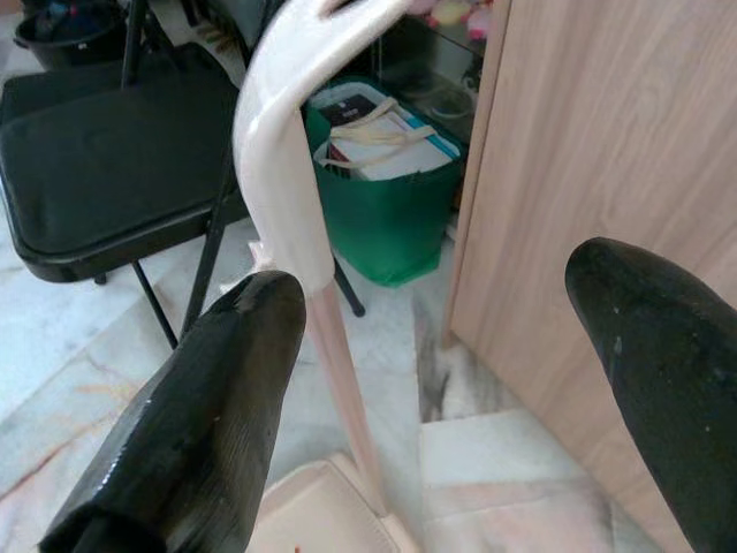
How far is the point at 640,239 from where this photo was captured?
1.440 ft

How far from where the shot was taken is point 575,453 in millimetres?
727

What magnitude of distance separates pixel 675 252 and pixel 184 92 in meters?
0.765

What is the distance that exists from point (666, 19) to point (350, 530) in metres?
0.744

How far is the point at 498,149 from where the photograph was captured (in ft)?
1.806

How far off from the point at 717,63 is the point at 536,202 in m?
0.234

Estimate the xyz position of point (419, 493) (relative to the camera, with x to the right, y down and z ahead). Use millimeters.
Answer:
(81, 374, 778)

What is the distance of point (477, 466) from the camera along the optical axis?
80.5 centimetres

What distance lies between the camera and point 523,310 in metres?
0.666

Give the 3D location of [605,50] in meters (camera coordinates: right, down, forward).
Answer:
(0.191, -0.181, 0.381)

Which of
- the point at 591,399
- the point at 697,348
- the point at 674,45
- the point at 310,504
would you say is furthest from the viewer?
the point at 310,504

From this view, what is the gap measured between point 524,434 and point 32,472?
0.864m

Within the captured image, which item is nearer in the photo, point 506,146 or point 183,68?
point 506,146

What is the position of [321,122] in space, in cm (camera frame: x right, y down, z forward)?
(-10.9, -32.5, 102.3)

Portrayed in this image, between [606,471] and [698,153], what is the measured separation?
505mm

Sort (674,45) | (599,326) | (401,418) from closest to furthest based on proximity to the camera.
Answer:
(599,326)
(674,45)
(401,418)

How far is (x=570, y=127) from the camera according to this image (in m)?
0.447

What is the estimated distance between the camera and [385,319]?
99.7 centimetres

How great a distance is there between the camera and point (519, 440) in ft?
2.724

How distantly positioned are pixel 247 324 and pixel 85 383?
1.016 m

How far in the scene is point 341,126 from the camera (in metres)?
1.021

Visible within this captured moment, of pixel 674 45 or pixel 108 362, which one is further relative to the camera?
pixel 108 362

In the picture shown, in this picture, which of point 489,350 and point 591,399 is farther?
point 489,350
